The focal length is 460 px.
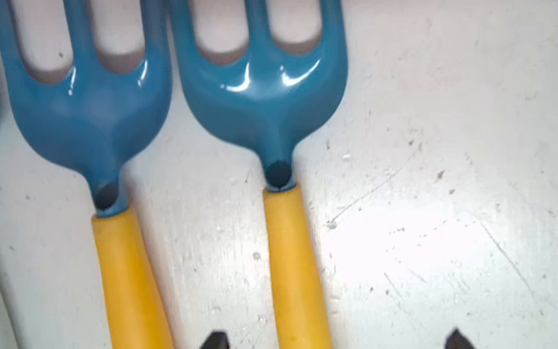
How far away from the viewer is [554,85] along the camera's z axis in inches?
7.44

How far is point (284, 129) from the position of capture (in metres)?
0.19

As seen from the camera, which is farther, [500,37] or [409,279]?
[409,279]

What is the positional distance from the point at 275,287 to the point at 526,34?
152mm

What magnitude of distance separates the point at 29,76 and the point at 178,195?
0.255 ft

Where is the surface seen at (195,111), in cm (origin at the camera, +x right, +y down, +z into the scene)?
(-3.4, -2.6, 19.7)

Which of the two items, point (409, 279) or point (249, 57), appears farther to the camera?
point (409, 279)

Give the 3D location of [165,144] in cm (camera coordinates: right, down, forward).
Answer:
(-4.9, -1.4, 21.2)

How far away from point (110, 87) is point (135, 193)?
0.157ft

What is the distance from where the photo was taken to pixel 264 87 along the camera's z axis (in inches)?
7.51

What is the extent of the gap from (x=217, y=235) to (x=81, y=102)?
0.08 m

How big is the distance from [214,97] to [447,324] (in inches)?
5.99

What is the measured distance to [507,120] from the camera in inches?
7.69

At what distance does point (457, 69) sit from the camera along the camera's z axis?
190mm

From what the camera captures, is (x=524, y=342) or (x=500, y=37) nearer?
(x=500, y=37)

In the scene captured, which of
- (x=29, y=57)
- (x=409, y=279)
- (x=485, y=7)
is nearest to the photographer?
(x=485, y=7)

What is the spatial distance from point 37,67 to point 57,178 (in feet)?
0.15

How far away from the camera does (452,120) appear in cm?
19.7

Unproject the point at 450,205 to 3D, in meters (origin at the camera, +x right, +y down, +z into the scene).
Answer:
(0.081, 0.013, 0.210)

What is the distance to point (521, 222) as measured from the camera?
211mm

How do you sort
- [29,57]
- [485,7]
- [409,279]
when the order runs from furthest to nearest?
[409,279] > [29,57] > [485,7]

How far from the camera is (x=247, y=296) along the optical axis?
23.2 centimetres

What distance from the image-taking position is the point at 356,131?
20.3cm
